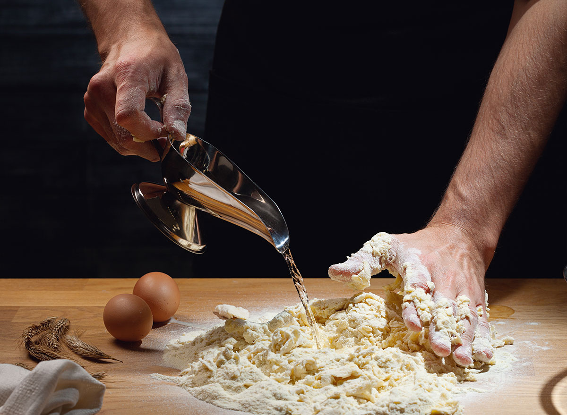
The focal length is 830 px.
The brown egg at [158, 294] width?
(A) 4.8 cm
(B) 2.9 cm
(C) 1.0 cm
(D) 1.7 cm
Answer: (A)
